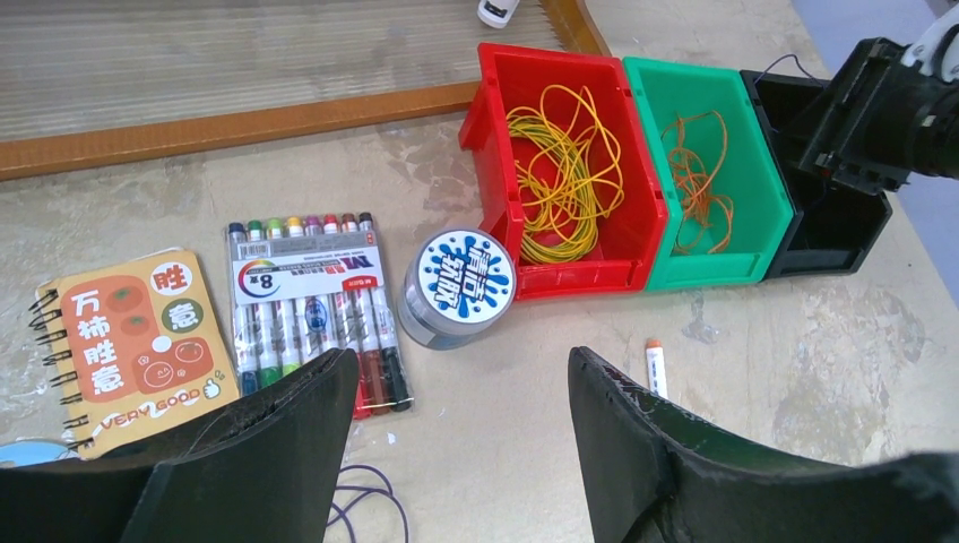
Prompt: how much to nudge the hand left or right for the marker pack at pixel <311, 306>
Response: To be in line with the marker pack at pixel <311, 306>, the fingertips should slide 4.1 inches to the left.

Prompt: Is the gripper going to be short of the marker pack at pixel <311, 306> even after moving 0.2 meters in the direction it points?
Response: No.

